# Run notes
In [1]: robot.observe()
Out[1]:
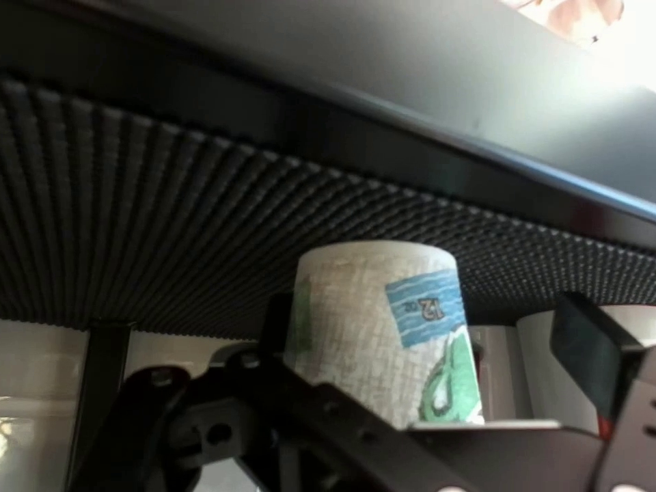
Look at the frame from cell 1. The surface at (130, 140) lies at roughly 4.1 in from the camera.
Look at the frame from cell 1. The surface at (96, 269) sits 8.2 in from the camera.
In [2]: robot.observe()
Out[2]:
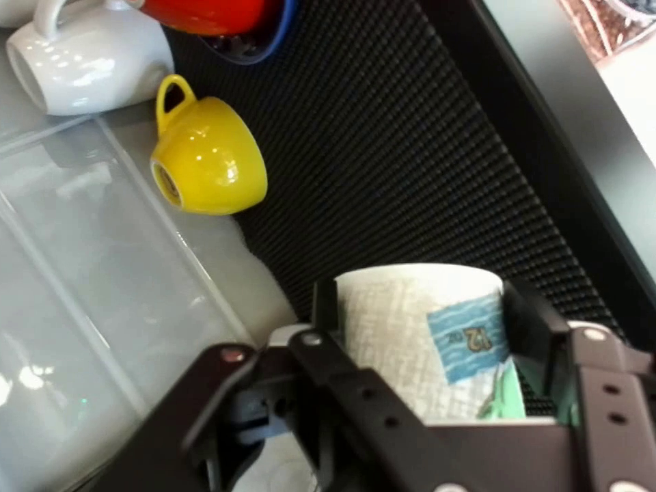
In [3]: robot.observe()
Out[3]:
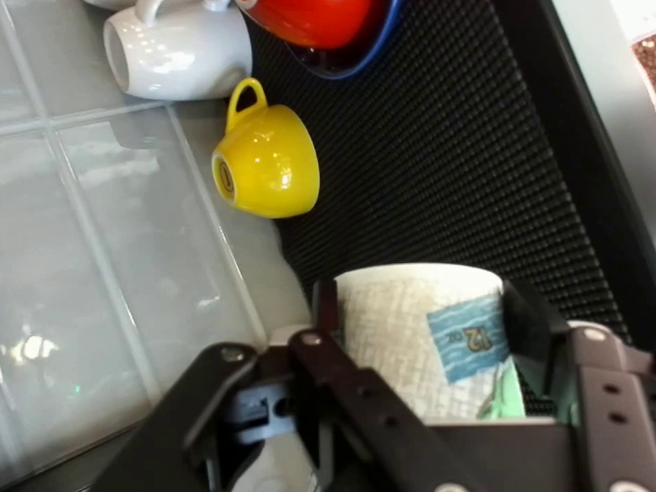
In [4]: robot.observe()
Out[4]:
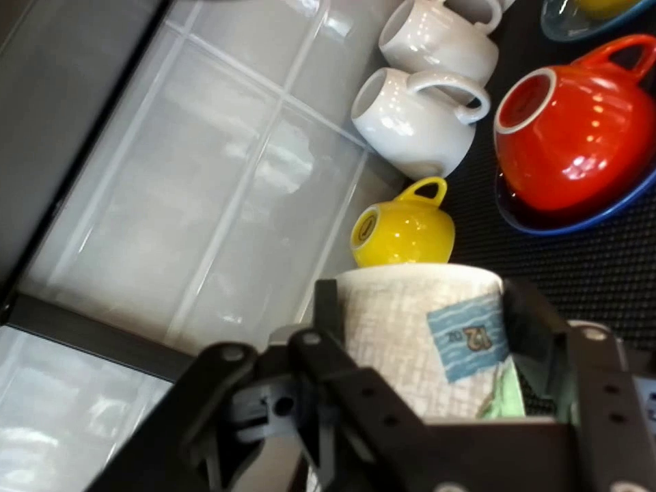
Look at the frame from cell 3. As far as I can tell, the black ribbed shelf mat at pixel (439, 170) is 11.3 in from the camera.
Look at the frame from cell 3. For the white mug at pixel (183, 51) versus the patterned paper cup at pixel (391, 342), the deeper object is the white mug.
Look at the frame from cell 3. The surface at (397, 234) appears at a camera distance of 13.3 in.
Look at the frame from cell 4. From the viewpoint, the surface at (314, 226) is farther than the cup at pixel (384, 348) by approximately 13.9 in.
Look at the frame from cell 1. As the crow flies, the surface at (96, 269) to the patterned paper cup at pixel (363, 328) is 4.8 in.
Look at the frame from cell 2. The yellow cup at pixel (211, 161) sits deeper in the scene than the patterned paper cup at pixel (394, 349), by 8.9 in.
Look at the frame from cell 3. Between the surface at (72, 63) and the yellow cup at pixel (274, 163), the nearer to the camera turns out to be the yellow cup at pixel (274, 163).
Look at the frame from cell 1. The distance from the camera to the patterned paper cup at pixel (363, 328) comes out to 5.9 in.
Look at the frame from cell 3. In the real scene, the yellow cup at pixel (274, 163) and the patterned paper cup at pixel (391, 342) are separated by 10.4 in, point to point.
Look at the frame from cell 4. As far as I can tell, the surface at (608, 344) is 4.7 in from the camera.
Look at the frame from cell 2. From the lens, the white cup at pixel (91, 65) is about 15.1 in away.
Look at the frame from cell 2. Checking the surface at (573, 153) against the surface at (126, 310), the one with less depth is the surface at (573, 153).
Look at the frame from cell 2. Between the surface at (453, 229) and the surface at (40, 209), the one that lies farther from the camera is the surface at (40, 209).
